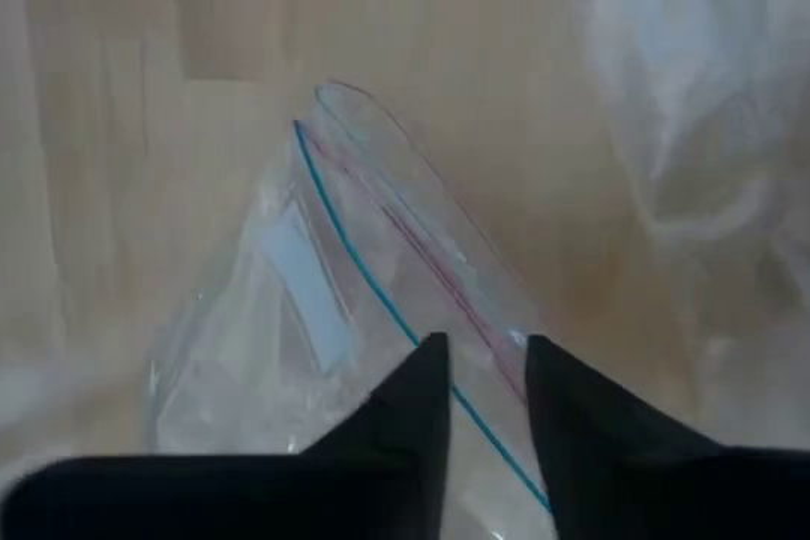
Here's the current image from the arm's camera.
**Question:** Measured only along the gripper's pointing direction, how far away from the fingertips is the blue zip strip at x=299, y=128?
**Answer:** Depth-wise, along the approach, the blue zip strip at x=299, y=128 lies in front of the fingers by 2.1 in.

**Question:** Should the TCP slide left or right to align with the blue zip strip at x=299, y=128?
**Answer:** The blue zip strip at x=299, y=128 is positioned to the gripper's left.

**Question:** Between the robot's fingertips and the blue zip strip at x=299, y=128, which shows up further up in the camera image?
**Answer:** In the camera image, the blue zip strip at x=299, y=128 appears further up.

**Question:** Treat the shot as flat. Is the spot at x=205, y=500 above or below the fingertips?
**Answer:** The spot at x=205, y=500 appears below the fingertips in the shot.

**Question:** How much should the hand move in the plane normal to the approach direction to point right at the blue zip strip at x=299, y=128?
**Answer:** In gripper coordinates, pointing the fingers straight at the blue zip strip at x=299, y=128 calls for a shift of 2.0 in to the left and 1.8 in up.

